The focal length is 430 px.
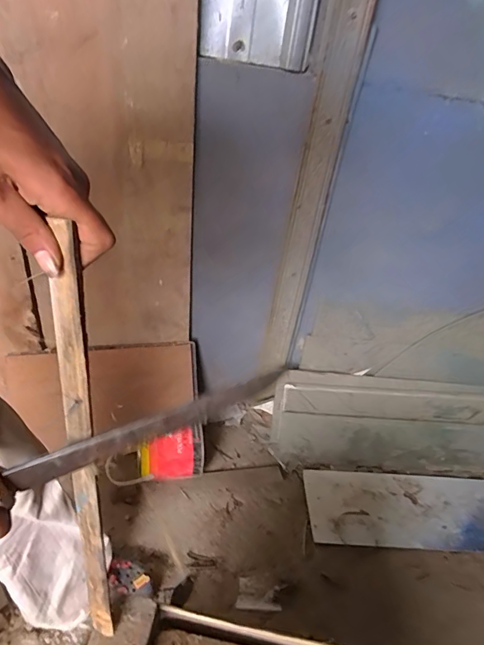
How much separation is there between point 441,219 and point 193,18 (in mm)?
747

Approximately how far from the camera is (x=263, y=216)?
3.597ft

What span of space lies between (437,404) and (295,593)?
2.192 feet

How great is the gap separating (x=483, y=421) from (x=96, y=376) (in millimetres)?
1128

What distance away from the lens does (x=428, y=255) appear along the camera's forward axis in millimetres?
1212

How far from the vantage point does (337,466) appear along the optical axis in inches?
46.42

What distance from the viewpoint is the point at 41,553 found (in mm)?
672

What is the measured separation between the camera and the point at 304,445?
1.167 meters

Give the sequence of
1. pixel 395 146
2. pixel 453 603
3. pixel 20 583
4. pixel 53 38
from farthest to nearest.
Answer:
pixel 395 146
pixel 453 603
pixel 53 38
pixel 20 583

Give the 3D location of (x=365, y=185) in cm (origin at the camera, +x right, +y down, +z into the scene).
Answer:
(34.4, -37.7, 124.1)

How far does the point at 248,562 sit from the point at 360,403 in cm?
53.2

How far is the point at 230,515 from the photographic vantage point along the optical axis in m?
1.042

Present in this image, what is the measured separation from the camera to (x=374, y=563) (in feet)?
3.188

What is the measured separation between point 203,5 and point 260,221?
437 mm

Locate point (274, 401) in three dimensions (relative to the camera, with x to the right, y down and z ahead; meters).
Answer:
(0.093, 0.229, 1.203)

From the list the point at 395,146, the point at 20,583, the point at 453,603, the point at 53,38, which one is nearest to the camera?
the point at 20,583

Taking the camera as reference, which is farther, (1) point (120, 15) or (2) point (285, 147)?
(2) point (285, 147)

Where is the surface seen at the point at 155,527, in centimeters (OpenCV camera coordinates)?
(-20.9, 49.6, 97.9)

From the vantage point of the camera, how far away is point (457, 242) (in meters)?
1.164

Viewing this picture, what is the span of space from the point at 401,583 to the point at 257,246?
89.9 cm

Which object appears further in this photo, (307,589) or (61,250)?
(307,589)

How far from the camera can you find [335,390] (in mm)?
1215

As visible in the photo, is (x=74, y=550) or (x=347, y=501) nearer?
(x=74, y=550)
